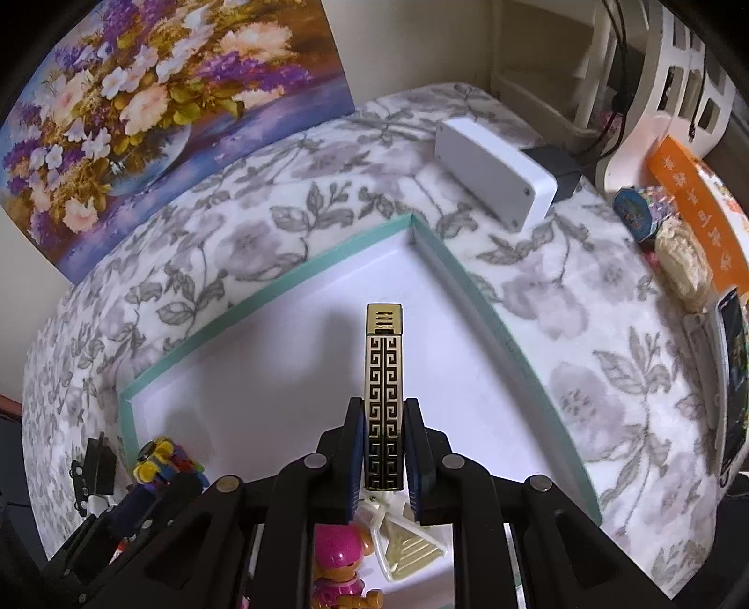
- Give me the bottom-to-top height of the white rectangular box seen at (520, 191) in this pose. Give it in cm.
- approximately 4.8 centimetres
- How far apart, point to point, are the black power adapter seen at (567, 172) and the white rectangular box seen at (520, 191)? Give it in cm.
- approximately 6.3 centimetres
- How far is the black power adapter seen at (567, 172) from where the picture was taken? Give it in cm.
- approximately 17.0 centimetres
